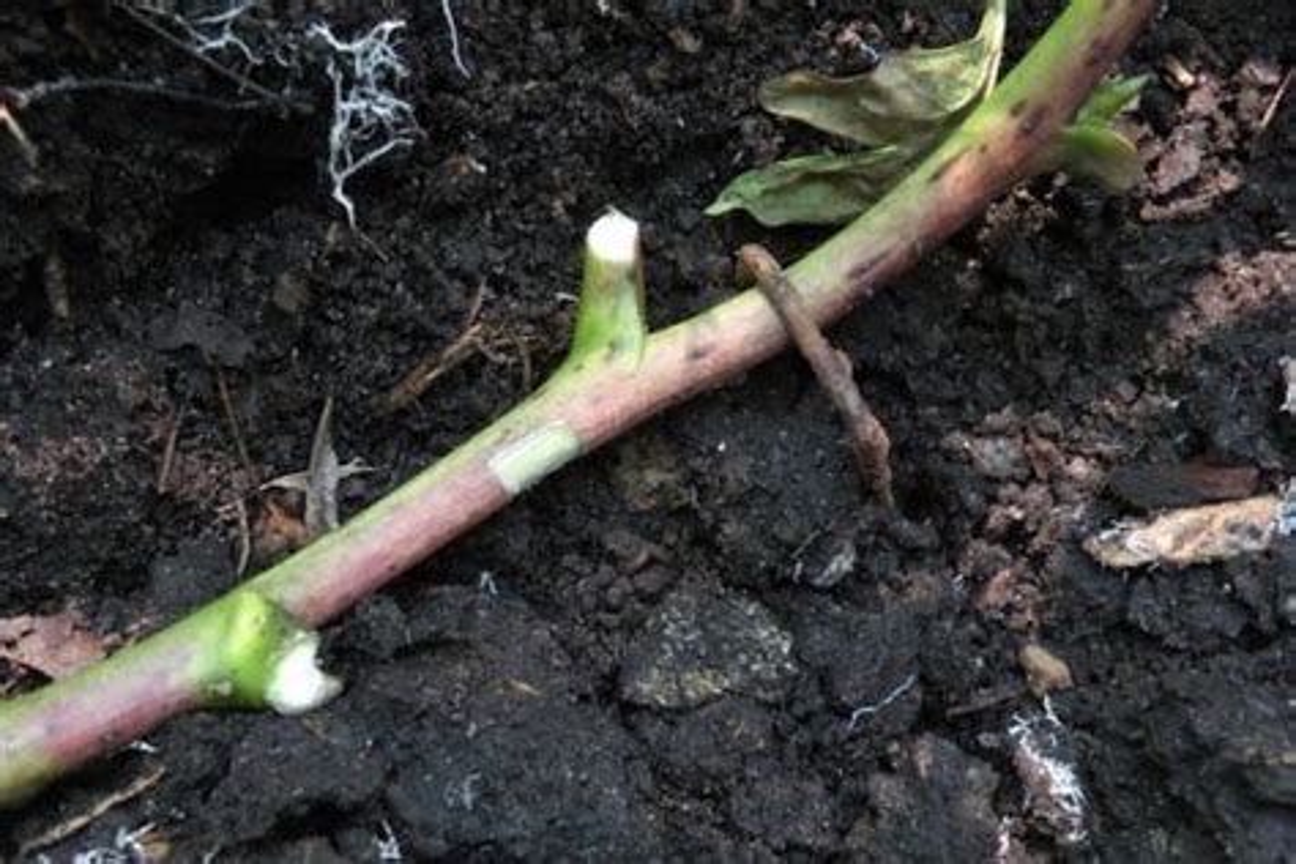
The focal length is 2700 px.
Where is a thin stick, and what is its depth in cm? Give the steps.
Position in the image: (827, 373)
Opposite edges: (753, 244), (892, 504)
Size in the image = √((892 - 753)² + (504 - 244)²) = 295 px
Actual size ≈ 3.9 cm
Depth = focal length × actual size / size in the image = 2700 × 3.9 / 295 = 35.7 cm
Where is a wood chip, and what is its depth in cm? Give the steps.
Position in the image: (1190, 534)
Opposite edges: (1089, 553), (1275, 520)
Size in the image = √((1275 - 1089)² + (553 - 520)²) = 189 px
Actual size ≈ 2.4 cm
Depth = focal length × actual size / size in the image = 2700 × 2.4 / 189 = 34.3 cm
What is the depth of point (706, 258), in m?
0.366
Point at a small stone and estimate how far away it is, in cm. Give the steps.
Position in the image: (706, 652)
Opposite edges: (624, 663), (791, 641)
Size in the image = √((791 - 624)² + (663 - 641)²) = 168 px
Actual size ≈ 2.1 cm
Depth = focal length × actual size / size in the image = 2700 × 2.1 / 168 = 33.8 cm
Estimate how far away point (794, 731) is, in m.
0.340
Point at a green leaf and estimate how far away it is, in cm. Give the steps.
Position in the image: (813, 187)
Opposite edges: (706, 209), (909, 162)
Size in the image = √((909 - 706)² + (209 - 162)²) = 208 px
Actual size ≈ 2.8 cm
Depth = focal length × actual size / size in the image = 2700 × 2.8 / 208 = 36.3 cm
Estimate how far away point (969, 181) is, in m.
0.359
